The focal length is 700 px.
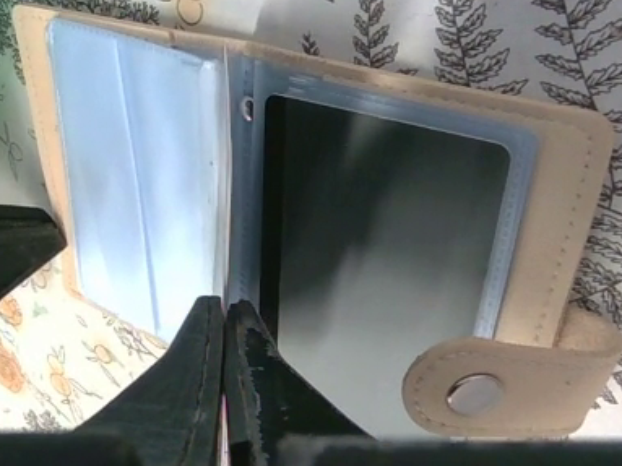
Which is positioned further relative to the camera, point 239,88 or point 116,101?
point 116,101

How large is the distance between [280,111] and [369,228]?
3.4cm

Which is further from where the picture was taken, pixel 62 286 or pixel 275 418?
pixel 62 286

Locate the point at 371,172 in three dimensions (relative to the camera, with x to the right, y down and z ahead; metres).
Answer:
(0.012, -0.013, 0.156)

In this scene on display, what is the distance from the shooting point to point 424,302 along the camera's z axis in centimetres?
16.0

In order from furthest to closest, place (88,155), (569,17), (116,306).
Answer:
(116,306), (88,155), (569,17)

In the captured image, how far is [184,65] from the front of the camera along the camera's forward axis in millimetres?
167

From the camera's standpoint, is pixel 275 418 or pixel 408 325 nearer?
pixel 275 418

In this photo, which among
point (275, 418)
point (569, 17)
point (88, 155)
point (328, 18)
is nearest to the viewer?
point (275, 418)

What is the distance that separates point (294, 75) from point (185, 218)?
0.174 ft

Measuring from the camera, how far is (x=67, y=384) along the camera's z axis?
0.913 feet

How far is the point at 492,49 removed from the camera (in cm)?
13.7

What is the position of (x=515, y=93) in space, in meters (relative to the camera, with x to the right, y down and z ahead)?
(0.038, -0.027, 0.139)

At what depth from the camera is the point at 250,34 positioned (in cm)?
16.5

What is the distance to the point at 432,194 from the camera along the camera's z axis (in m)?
0.149

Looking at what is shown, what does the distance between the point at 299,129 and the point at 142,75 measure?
1.79 inches

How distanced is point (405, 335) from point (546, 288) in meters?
0.035

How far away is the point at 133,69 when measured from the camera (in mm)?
175

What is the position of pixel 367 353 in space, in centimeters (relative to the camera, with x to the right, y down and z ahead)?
(1.3, 2.9, 17.5)

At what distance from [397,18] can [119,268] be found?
11.7 cm

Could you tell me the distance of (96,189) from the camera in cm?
20.4

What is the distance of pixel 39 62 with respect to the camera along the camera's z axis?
195 mm
